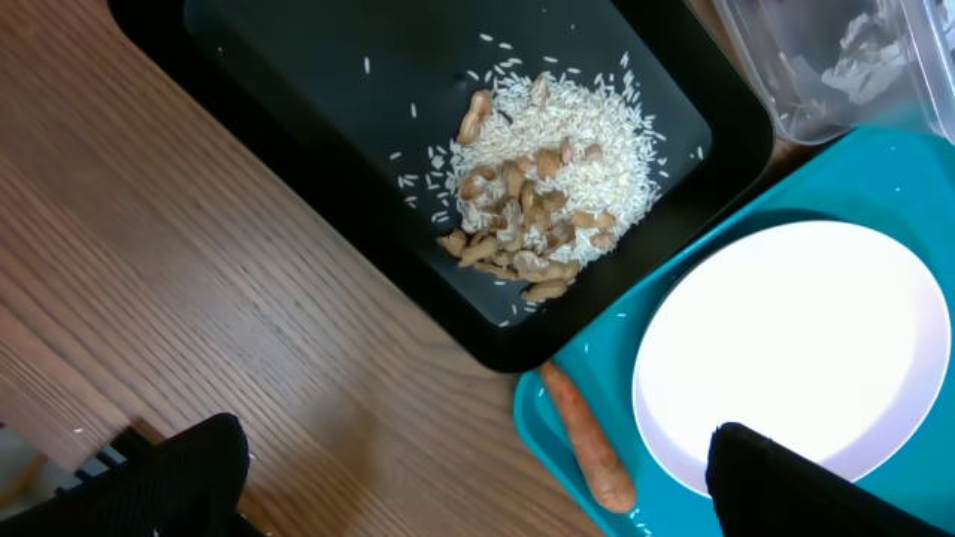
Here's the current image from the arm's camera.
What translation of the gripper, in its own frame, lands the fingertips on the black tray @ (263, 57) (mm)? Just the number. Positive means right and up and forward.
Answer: [-110, 61, 198]
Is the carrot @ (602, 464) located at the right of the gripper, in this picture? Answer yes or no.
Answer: yes
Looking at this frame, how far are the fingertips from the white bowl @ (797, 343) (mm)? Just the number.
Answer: 284
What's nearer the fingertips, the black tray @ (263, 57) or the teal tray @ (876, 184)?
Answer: black tray
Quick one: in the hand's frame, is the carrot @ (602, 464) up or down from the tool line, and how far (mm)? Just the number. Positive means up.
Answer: -163
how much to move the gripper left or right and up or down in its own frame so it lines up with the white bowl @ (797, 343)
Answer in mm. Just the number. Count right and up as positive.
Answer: [198, -101]
